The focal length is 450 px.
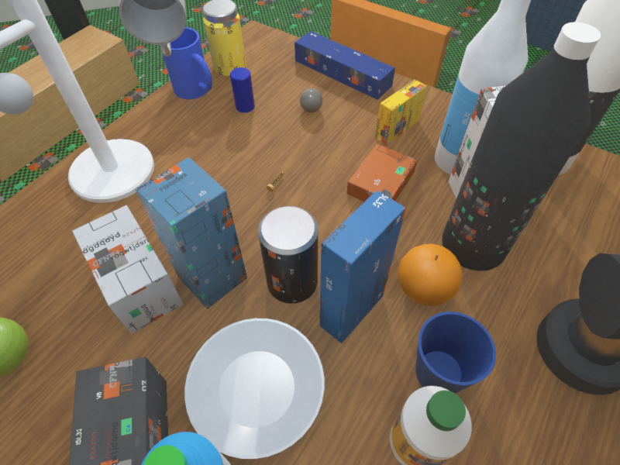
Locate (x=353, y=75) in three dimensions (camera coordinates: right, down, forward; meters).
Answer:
(0.077, -0.279, 0.808)

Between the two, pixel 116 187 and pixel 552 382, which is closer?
pixel 552 382

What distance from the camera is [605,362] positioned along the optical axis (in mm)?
485

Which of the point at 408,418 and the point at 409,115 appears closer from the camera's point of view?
the point at 408,418

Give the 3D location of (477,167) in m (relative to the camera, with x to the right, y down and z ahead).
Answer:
(0.182, -0.071, 0.496)

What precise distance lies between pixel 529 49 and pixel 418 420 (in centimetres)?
254.5

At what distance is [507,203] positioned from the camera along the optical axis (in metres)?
0.49

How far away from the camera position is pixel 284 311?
571 millimetres

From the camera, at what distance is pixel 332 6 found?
7.132ft

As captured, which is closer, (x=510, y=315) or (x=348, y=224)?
(x=348, y=224)

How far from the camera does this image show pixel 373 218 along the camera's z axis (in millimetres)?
427

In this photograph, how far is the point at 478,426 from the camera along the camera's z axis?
1.607 feet

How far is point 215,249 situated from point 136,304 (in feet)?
0.37

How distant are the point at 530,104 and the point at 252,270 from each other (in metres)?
0.38

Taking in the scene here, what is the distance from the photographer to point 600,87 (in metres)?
0.57

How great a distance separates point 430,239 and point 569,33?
12.40 inches

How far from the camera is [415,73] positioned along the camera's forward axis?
2.17m
